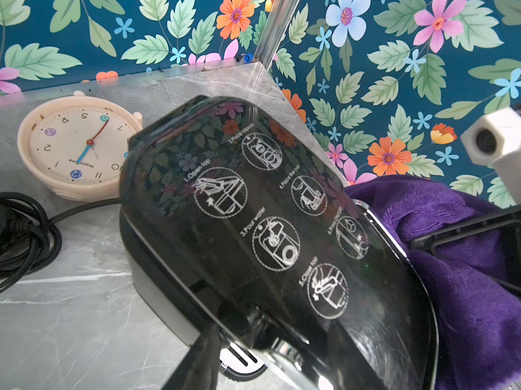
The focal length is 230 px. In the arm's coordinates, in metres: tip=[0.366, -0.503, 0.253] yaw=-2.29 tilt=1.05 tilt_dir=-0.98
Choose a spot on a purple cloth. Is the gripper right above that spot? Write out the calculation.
Purple cloth: pixel (493, 339)
Going straight down, the gripper lands at: (277, 331)
Gap right in the picture ≈ 0.094 m
Gap up in the picture ≈ -0.003 m
Picture right, in the arm's axes = (cos(yaw), sin(yaw)) = (cos(-2.29), sin(-2.29)) = (-0.659, -0.752)
Picture up, in the arm's axes = (-sin(yaw), cos(yaw)) = (0.752, -0.659)
Move = gap right × picture right + gap up × picture up = 0.094 × (-0.659, -0.752) + (-0.003) × (0.752, -0.659) = (-0.064, -0.069) m
Target = tip + move = (0.366, -0.503) + (-0.064, -0.069) = (0.302, -0.572) m
Length of the move = √((-0.064)² + (-0.069)²) = 0.094 m
Lined up (within 0.02 m)? 0.094 ≥ 0.02, so no
